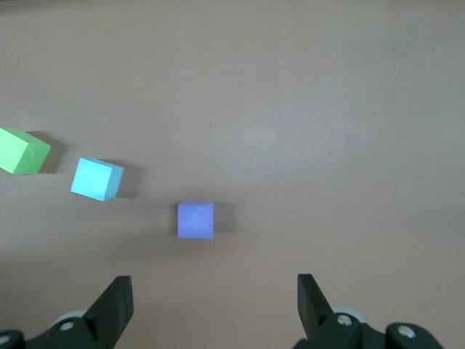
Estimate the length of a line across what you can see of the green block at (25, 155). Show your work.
True size ≈ 8.0 cm
Opposite edges: (25, 131), (25, 174)
Apparent size = 174 - 131 = 43 px
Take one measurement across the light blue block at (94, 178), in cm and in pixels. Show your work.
True size ≈ 7.9 cm
Opposite edges: (75, 173), (119, 186)
Apparent size = sqrt((119 - 75)^2 + (186 - 173)^2) = 46 px
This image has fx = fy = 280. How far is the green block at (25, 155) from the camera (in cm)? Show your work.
Distance = focal length * true size / apparent size = 280 * 8.0 / 43 = 52.1 cm
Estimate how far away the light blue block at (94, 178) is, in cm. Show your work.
Distance = focal length * true size / apparent size = 280 * 7.9 / 46 = 48.1 cm
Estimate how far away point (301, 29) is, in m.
0.54
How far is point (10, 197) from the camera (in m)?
0.54
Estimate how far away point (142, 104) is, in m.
0.54
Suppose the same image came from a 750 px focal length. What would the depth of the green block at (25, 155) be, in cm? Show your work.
Distance = focal length * true size / apparent size = 750 * 8.0 / 43 = 139.5 cm
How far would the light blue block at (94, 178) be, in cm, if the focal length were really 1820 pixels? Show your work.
Distance = focal length * true size / apparent size = 1820 * 7.9 / 46 = 312.6 cm
